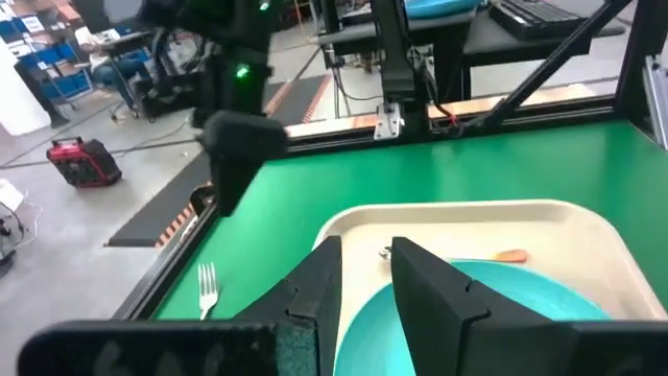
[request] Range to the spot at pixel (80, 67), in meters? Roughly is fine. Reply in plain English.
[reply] The z-distance from the camera to the spot at pixel (80, 67) is 5.1 meters.
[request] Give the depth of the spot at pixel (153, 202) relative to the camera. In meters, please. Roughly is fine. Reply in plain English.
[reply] Looking through the camera, the spot at pixel (153, 202) is about 3.0 meters away.
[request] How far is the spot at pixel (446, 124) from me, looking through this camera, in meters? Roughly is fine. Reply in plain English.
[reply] From the viewpoint of this photo, the spot at pixel (446, 124) is 0.8 meters away.
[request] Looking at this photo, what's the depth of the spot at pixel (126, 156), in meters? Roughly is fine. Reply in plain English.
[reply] In camera coordinates, the spot at pixel (126, 156) has a depth of 4.0 meters.
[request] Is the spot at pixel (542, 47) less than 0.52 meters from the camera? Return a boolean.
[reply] false
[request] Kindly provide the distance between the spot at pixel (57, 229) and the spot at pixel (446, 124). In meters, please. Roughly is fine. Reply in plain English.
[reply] The distance of the spot at pixel (57, 229) from the spot at pixel (446, 124) is about 3.6 meters.
